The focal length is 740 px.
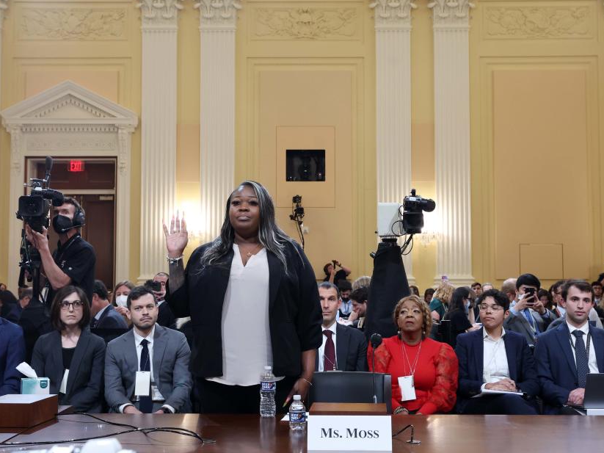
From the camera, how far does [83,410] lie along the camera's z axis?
15.9 feet

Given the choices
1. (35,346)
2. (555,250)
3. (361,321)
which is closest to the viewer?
(35,346)

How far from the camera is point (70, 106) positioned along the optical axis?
13346 mm

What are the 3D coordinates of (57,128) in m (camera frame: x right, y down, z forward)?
(-4.40, -1.77, 13.34)

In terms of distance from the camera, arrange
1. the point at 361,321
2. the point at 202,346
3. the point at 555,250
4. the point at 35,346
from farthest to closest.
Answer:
the point at 555,250, the point at 361,321, the point at 35,346, the point at 202,346

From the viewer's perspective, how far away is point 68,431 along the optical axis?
9.63 feet

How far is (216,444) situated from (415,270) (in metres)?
10.9

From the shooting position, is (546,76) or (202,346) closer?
(202,346)

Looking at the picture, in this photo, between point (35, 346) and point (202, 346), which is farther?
point (35, 346)

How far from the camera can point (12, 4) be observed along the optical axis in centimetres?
1342

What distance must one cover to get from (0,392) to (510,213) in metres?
10.3

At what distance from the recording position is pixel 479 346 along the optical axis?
5330 mm

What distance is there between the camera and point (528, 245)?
43.7 ft

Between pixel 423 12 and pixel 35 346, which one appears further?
pixel 423 12

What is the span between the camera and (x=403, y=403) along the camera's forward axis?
4.93 m

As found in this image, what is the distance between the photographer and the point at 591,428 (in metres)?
2.97

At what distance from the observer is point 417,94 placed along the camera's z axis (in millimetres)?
13438

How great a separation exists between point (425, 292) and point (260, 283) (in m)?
9.53

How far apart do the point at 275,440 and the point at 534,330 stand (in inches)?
194

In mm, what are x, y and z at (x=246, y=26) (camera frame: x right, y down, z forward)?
(-1004, -3652, 13574)

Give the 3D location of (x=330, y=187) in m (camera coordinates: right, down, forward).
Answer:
(0.52, -0.70, 13.47)

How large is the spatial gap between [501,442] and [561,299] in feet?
14.7

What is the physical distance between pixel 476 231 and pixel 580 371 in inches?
328
